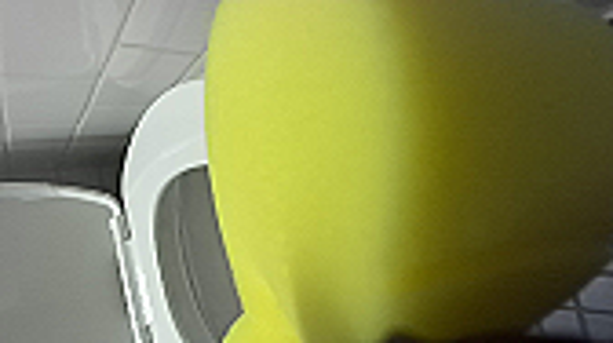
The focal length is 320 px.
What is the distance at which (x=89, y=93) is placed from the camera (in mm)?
373

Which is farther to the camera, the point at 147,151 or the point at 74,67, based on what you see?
the point at 147,151

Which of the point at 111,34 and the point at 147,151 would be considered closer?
the point at 111,34

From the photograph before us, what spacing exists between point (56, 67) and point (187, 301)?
32.1cm

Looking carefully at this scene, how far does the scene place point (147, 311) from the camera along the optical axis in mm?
443

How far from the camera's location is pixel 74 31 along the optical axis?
0.253 m

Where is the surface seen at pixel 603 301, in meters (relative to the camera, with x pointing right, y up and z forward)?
(0.390, -0.161, 0.403)

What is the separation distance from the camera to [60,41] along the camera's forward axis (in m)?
0.262

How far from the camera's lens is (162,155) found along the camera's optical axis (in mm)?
371

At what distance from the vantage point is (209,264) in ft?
1.589

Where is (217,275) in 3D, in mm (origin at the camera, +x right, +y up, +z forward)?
(-122, -153, 481)

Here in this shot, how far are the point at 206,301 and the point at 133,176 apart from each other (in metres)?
0.204

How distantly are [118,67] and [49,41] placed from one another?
2.82 inches

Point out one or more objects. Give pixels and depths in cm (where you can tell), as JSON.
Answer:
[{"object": "sponge", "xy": [410, 166]}, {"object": "raised lid", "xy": [56, 264], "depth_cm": 44.7}]

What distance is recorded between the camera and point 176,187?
43.2 centimetres

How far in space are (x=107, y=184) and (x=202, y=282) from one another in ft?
1.452

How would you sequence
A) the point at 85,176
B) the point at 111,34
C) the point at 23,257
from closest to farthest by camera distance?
1. the point at 111,34
2. the point at 23,257
3. the point at 85,176

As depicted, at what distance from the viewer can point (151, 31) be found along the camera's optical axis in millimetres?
280
